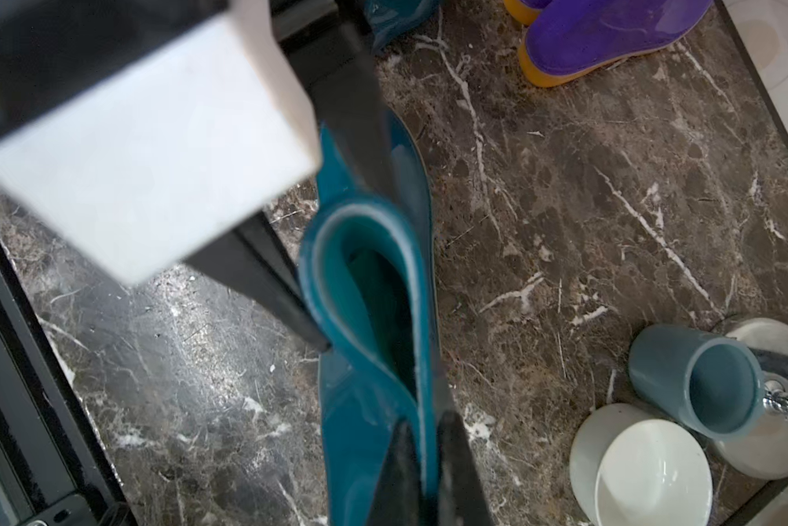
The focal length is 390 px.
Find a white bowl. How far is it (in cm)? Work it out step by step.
Position in the image: (649, 483)
Opposite edges: (589, 519), (698, 443)
Apparent size = √((698 − 589)² + (519 − 443)²) = 133 px
Actual size ≈ 11.1 cm
Depth = focal length × actual size / apparent size = 390 × 11.1 / 133 = 32.5 cm
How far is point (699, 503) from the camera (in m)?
0.328
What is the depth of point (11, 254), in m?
0.301
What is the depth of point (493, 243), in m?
0.367
